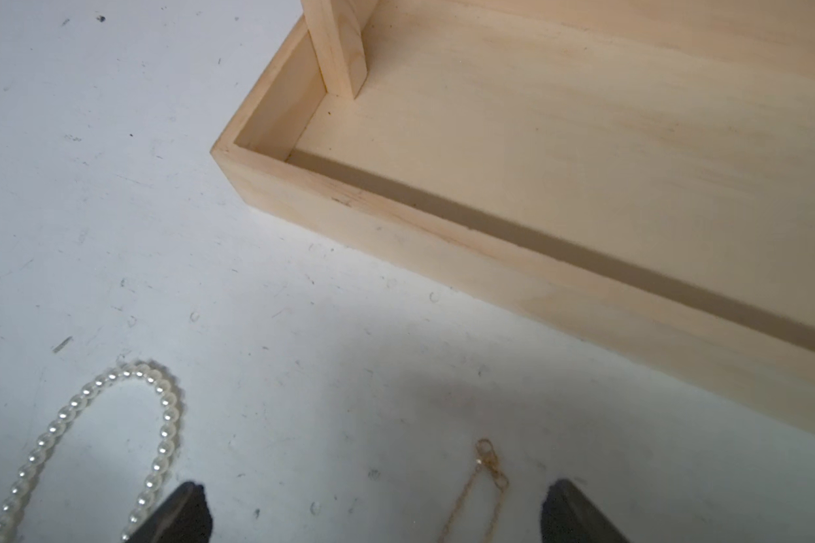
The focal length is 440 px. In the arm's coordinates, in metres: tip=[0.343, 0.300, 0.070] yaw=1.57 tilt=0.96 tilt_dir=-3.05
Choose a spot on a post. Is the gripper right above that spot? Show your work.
Post: pixel (336, 10)
Where the gripper would land: (400, 503)
Error right in the picture ≈ -0.017 m
Error up in the picture ≈ 0.161 m
Picture right, in the arm's axes = (cos(yaw), sin(yaw)) = (cos(1.57), sin(1.57)) = (0.001, 1.000)
Picture up, in the arm's axes = (-sin(yaw), cos(yaw)) = (-1.000, 0.001)
Move = error right · picture right + error up · picture up = -0.017 · (0.001, 1.000) + 0.161 · (-1.000, 0.001) = (-0.161, -0.017) m
New position = tip + move = (0.343, 0.300) + (-0.161, -0.017) = (0.182, 0.283) m
Length of the move = √((-0.161)² + (-0.017)²) = 0.162 m
Lined up (within 0.02 m)? 0.162 ≥ 0.02, so no
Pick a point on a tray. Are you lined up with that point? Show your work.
Tray: pixel (689, 154)
Where the gripper would land: (400, 503)
Error right in the picture ≈ 0.123 m
Error up in the picture ≈ 0.119 m
Picture right, in the arm's axes = (cos(yaw), sin(yaw)) = (cos(1.57), sin(1.57)) = (0.001, 1.000)
Picture up, in the arm's axes = (-sin(yaw), cos(yaw)) = (-1.000, 0.001)
Move = error right · picture right + error up · picture up = 0.123 · (0.001, 1.000) + 0.119 · (-1.000, 0.001) = (-0.119, 0.123) m
New position = tip + move = (0.343, 0.300) + (-0.119, 0.123) = (0.224, 0.423) m
Length of the move = √((-0.119)² + 0.123²) = 0.171 m
Lined up (within 0.02 m)? 0.171 ≥ 0.02, so no
